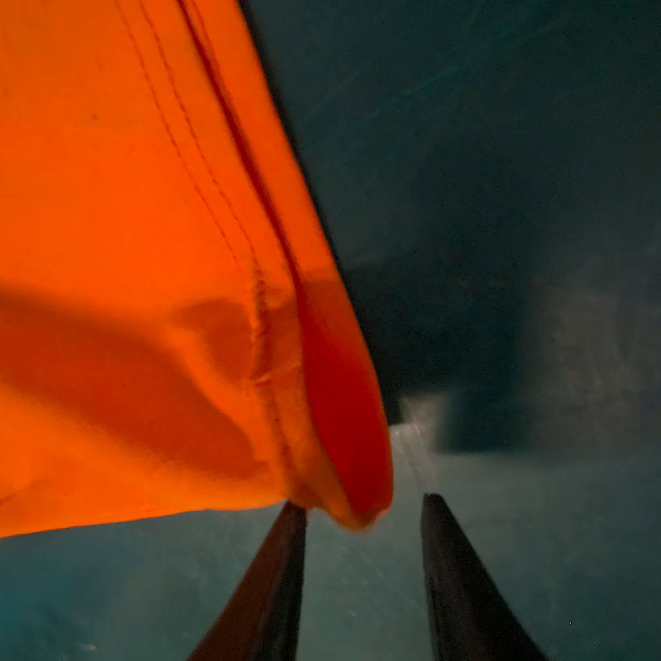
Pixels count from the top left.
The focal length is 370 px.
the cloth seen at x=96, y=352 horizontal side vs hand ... Left
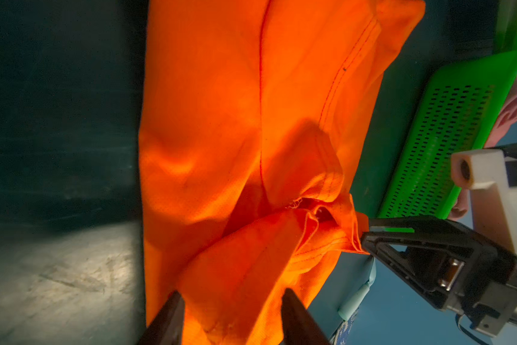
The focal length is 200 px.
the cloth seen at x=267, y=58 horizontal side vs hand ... Right
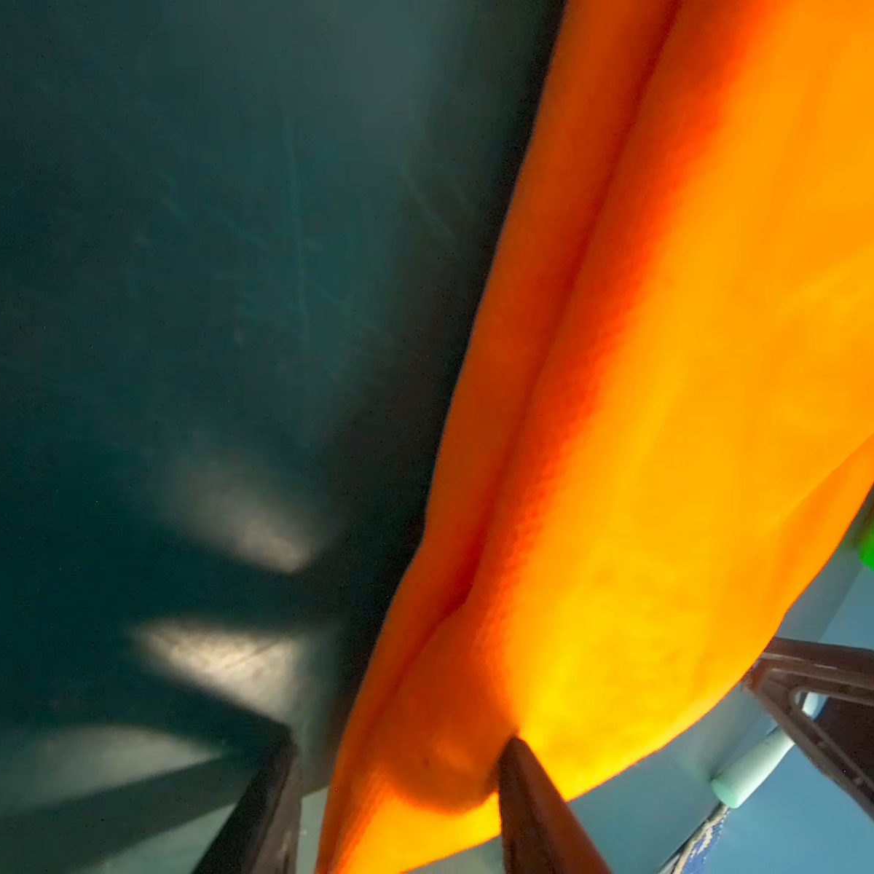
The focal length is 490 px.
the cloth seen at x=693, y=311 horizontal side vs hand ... Right
